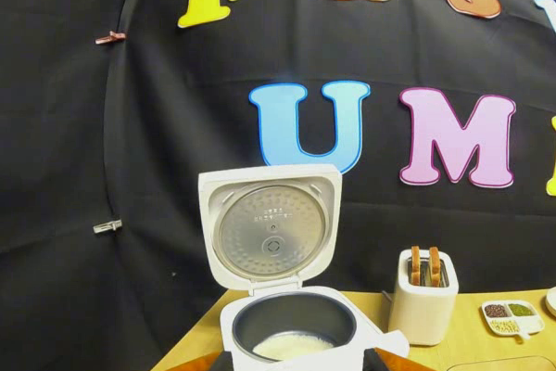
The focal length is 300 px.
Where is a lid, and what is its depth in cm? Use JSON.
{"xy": [270, 203], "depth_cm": 47.8}
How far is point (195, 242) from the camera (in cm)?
90.4
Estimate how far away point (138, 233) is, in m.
0.91
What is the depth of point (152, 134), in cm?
81.8
